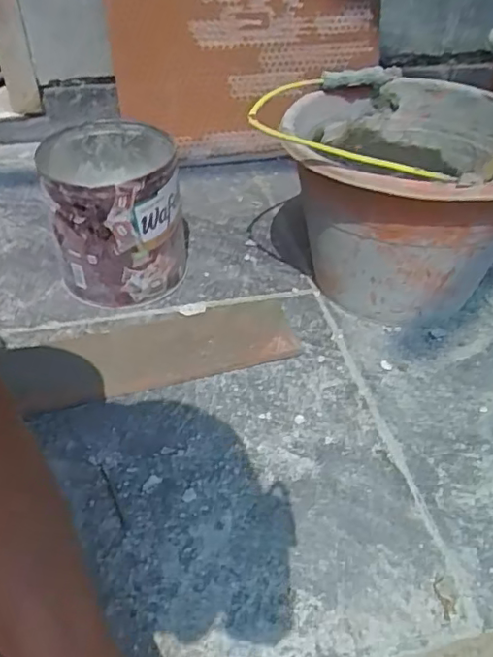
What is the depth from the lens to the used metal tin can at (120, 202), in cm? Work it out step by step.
Opposite edges: (110, 119), (110, 308)
Actual size across the view ≈ 21.7 cm
Size in the image = 308 - 119 = 189 px
Focal length ≈ 580 px
Depth = focal length · actual size / size in the image = 580 · 21.7 / 189 = 66.6 cm
